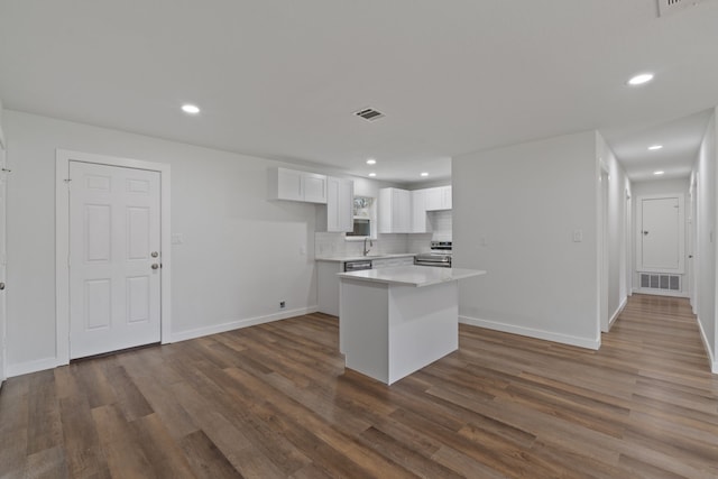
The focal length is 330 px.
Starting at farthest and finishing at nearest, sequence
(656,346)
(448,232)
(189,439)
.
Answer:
1. (448,232)
2. (656,346)
3. (189,439)

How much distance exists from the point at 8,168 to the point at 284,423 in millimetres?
3422

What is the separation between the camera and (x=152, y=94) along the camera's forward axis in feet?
9.09

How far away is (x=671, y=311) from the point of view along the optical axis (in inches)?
215

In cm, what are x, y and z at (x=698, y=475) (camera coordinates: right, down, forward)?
(179, 124, 176)

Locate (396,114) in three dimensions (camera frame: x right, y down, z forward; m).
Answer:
(0.37, -1.21, 3.24)

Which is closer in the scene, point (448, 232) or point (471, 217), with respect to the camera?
point (471, 217)

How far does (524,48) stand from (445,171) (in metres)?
4.01

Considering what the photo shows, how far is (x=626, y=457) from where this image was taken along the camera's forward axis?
190cm

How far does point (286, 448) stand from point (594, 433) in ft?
6.35

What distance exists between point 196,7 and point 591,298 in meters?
4.39

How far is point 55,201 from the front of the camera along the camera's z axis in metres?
3.32

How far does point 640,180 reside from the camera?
23.0 feet

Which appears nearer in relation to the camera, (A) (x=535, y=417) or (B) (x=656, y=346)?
(A) (x=535, y=417)

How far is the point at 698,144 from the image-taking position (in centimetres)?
428

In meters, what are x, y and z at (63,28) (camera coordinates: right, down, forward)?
(-1.70, -1.21, 1.91)

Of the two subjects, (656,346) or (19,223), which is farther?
(656,346)

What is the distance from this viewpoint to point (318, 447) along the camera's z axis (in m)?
2.01

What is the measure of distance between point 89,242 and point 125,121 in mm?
1334

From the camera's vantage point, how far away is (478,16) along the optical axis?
1804 millimetres

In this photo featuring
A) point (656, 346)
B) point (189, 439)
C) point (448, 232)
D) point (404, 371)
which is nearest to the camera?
point (189, 439)

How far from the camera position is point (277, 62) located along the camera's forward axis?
2.28 metres

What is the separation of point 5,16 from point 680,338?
22.0 feet
